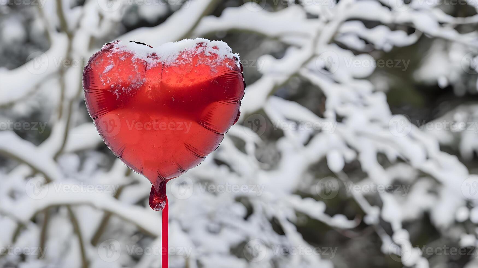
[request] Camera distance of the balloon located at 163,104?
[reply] about 830 mm
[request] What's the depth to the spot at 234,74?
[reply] about 857 mm
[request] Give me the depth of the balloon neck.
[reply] about 907 mm
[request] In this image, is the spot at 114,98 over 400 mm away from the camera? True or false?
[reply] true
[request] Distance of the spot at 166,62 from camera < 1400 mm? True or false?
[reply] true
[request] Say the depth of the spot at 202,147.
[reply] about 882 mm
